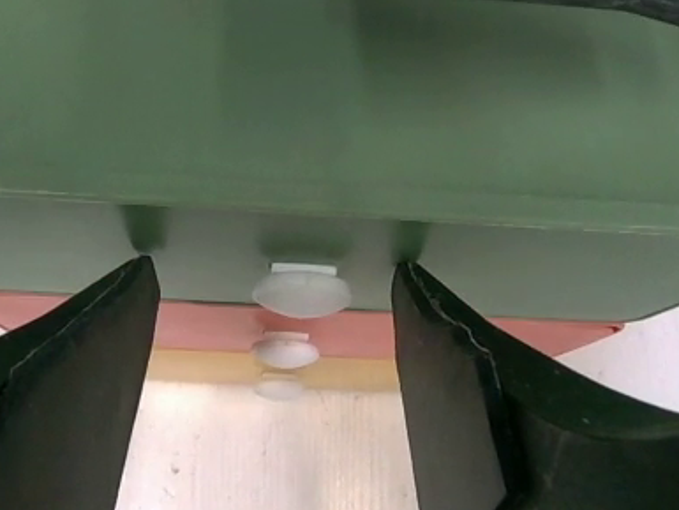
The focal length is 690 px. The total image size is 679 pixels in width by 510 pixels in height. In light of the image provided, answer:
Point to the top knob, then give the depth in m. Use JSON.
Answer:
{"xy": [302, 292], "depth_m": 0.149}

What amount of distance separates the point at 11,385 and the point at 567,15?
0.396 ft

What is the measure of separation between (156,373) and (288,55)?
0.708 ft

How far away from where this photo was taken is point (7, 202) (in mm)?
116

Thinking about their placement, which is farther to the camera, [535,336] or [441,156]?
[535,336]

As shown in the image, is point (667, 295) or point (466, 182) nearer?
point (466, 182)

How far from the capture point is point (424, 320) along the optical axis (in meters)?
0.117

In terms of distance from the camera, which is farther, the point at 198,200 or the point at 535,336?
the point at 535,336

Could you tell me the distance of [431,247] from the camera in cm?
13.3

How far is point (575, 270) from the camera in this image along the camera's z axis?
0.479 ft

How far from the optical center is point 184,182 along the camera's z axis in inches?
4.60

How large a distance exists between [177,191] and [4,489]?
56 mm

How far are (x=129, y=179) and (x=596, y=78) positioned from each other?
90mm

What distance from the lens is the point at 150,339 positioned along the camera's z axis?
0.145m

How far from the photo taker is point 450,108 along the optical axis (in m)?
0.128

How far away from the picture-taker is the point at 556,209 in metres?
0.123

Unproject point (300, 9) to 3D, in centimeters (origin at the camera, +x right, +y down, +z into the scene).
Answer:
(-0.8, -4.8, 13.2)

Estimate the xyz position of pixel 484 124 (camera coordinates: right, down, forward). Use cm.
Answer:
(2.7, -2.4, 12.8)
